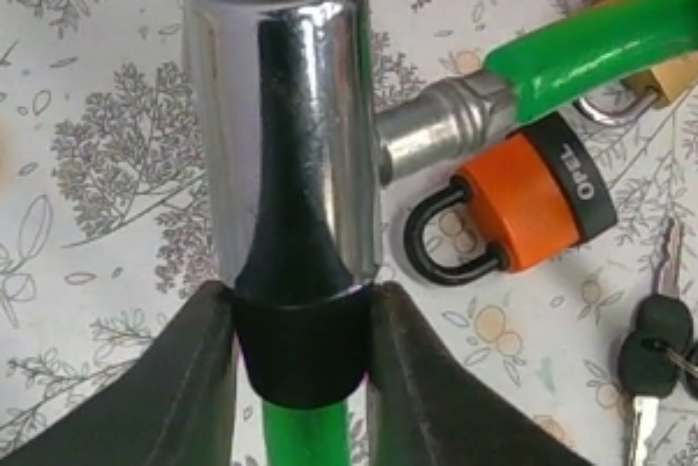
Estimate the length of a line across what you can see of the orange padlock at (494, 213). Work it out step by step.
True size ~ 7.1 cm
Opposite edges: (409, 256), (592, 165)
Size in the image = sqrt((592 - 409)**2 + (256 - 165)**2) = 204 px
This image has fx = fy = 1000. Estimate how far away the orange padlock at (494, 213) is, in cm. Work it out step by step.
Distance = focal length * true size / size in the image = 1000 * 7.1 / 204 = 34.8 cm
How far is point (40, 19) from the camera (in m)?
0.32
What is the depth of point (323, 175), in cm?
12.1
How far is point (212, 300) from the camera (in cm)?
13.0
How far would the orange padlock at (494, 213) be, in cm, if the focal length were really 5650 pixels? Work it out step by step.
Distance = focal length * true size / size in the image = 5650 * 7.1 / 204 = 196.6 cm
